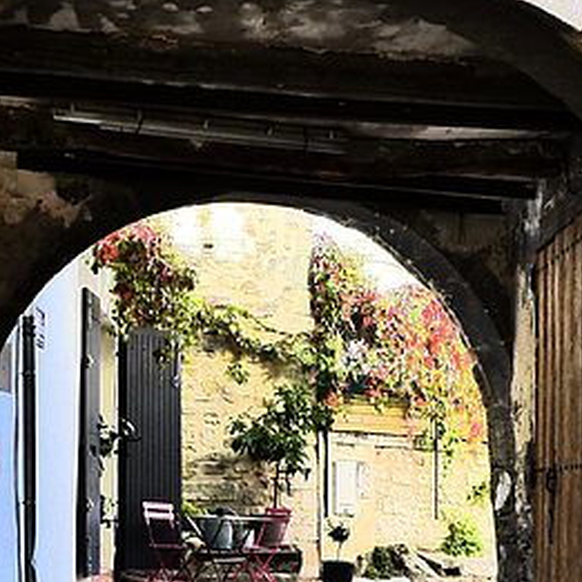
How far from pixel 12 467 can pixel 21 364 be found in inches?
27.8

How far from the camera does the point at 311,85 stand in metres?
5.08

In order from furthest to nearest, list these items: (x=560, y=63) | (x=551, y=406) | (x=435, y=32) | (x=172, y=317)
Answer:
1. (x=172, y=317)
2. (x=551, y=406)
3. (x=435, y=32)
4. (x=560, y=63)

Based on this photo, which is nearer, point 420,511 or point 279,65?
point 279,65

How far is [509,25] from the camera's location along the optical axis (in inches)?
160

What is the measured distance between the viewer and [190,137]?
589 cm

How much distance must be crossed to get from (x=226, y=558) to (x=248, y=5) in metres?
9.50

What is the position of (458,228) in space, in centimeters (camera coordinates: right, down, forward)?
(106, -39, 835)

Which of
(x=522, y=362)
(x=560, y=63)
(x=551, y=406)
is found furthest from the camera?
(x=522, y=362)

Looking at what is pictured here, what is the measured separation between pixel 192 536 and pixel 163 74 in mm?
9539

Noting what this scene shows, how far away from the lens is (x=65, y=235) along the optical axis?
7243 mm

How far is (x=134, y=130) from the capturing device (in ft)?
19.2

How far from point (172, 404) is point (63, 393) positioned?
4859mm

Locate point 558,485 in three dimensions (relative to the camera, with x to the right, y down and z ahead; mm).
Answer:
(1351, 979, 6512)

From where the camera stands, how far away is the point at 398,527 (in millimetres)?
16797

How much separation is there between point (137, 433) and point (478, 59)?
32.6 feet

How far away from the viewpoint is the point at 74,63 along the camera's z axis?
4969mm

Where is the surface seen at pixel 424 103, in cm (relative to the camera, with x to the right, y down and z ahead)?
(53, -73, 521)

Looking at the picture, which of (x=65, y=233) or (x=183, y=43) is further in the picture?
(x=65, y=233)

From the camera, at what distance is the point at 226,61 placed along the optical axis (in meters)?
5.04

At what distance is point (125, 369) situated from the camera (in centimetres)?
1451

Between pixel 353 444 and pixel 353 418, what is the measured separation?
0.40m

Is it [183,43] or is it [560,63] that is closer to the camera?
[560,63]
